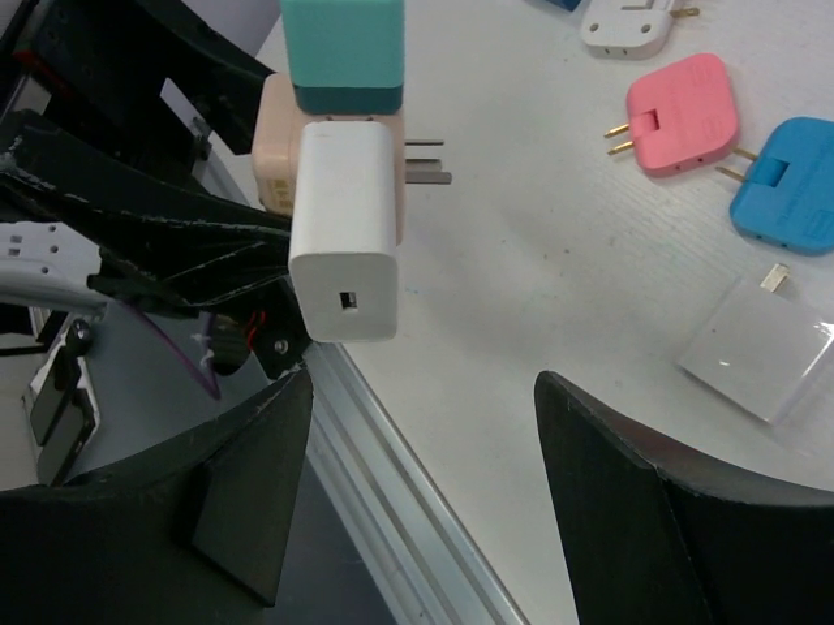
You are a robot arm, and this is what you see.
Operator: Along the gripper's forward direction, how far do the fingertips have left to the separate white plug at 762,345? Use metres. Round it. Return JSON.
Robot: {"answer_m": 0.07}
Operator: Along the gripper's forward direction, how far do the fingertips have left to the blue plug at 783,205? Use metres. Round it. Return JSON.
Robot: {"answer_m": 0.13}
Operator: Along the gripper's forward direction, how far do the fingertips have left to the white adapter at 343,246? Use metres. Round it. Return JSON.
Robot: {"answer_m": 0.03}
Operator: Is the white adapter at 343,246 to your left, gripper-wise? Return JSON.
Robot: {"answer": true}
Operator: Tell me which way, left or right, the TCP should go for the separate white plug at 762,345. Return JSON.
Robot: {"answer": "right"}
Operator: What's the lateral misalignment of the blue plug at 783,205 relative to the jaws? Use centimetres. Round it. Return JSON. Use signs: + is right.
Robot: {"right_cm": 19}
